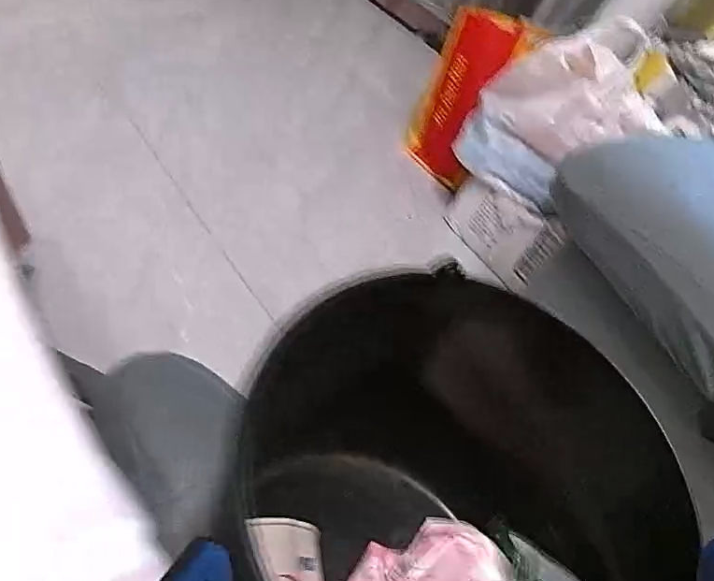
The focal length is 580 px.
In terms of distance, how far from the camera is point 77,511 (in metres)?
0.14

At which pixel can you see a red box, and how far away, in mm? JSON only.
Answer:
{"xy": [461, 89], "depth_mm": 1043}

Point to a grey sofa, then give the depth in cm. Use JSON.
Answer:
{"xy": [679, 245], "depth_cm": 52.7}

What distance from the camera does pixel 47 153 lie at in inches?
31.99

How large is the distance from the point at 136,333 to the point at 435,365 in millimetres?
494

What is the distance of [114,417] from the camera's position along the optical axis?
1.150ft

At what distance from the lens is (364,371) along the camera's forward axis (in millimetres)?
280

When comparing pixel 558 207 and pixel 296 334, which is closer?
pixel 296 334

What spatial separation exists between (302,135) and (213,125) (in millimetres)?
174

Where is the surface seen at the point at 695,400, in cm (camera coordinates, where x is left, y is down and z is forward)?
(-39.2, 12.1, 57.6)

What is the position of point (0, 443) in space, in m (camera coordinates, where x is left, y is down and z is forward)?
(0.111, 0.040, 0.146)

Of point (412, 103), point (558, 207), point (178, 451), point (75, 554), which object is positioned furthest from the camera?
point (412, 103)

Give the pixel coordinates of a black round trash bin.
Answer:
(297, 379)

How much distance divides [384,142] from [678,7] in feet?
3.48

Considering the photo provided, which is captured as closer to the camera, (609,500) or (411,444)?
(609,500)

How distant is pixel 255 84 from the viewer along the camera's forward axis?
1.16 metres

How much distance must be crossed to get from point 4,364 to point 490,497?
27.2cm

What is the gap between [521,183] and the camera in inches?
35.73

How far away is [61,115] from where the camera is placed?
88.3cm

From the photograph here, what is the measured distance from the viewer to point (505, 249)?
971mm
